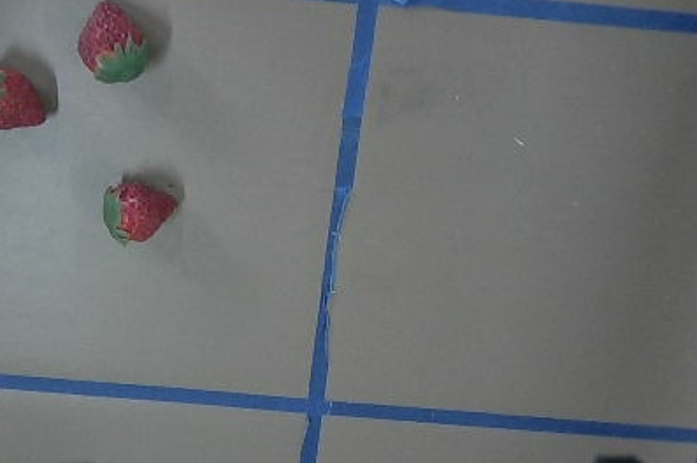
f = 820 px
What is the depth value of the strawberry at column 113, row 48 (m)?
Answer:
0.38 metres.
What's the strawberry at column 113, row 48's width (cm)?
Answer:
3 centimetres.
